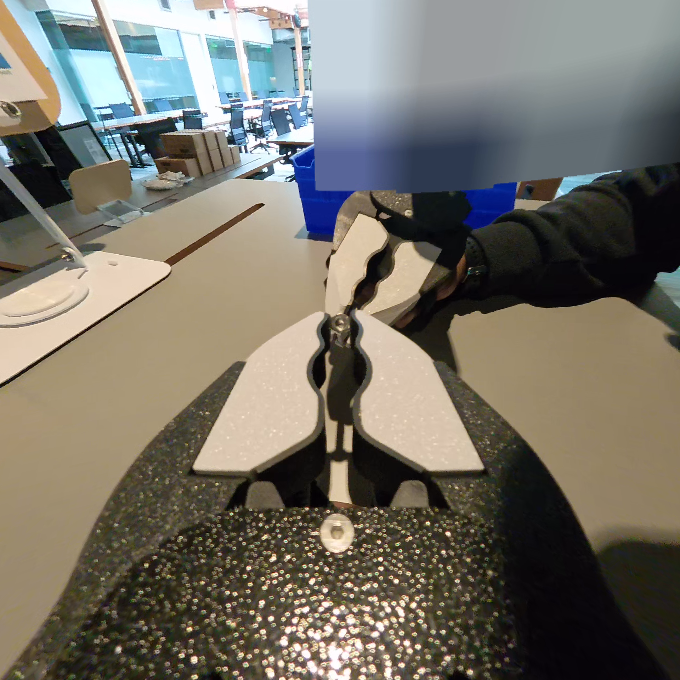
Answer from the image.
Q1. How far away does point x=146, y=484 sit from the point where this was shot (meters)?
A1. About 0.061 m.

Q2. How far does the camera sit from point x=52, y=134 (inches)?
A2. About 75.2 in.

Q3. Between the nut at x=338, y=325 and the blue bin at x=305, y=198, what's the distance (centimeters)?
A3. About 33.0 cm.

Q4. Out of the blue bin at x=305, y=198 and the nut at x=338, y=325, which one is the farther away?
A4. The blue bin.

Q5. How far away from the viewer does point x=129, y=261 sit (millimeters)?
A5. About 379 mm.

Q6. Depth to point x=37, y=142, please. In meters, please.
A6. About 2.408 m.

